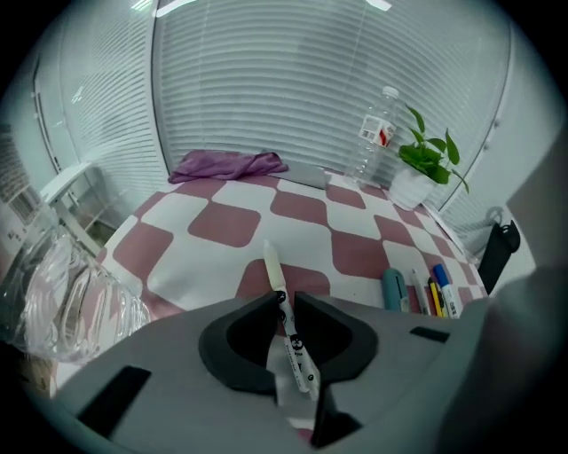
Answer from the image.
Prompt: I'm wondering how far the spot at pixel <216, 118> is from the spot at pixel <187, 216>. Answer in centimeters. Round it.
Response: 32 centimeters

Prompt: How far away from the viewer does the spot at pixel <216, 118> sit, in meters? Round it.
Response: 0.29 meters

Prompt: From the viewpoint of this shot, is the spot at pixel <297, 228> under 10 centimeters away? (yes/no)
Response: no

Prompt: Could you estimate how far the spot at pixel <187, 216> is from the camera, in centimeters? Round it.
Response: 16 centimeters

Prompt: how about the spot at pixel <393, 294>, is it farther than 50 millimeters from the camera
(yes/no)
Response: yes

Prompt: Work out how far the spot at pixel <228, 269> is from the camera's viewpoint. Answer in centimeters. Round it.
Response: 12 centimeters

